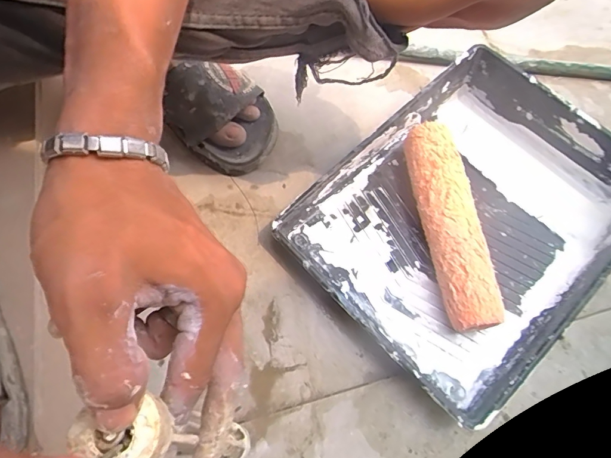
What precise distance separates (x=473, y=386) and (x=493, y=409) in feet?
0.12

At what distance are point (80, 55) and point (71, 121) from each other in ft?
0.10

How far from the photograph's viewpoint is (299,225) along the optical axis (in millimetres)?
464

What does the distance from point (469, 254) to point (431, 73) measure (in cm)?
31.5

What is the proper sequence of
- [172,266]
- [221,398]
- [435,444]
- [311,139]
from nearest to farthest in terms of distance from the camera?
[172,266]
[221,398]
[435,444]
[311,139]

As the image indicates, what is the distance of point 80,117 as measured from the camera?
176 mm

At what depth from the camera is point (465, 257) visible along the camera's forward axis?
0.40 m

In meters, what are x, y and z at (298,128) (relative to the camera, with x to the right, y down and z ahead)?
(-0.009, -0.132, 0.540)

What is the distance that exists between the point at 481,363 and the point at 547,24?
2.094 ft

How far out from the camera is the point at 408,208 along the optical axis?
0.47m

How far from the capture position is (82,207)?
16.4cm

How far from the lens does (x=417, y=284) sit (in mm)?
437

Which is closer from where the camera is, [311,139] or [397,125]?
[397,125]

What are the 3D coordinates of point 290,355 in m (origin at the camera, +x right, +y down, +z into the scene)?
(-0.014, 0.130, 0.424)

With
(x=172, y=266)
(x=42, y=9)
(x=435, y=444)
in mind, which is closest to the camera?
(x=172, y=266)

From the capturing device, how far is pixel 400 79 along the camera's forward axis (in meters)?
0.57

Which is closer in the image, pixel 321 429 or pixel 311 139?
pixel 321 429

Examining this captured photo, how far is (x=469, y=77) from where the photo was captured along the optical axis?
0.54 metres

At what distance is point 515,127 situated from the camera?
1.772 feet

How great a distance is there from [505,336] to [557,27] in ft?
1.97

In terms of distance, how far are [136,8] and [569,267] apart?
479mm

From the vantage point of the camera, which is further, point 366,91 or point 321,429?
point 366,91

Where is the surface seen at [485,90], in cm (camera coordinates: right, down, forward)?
(24.3, -18.6, 53.9)
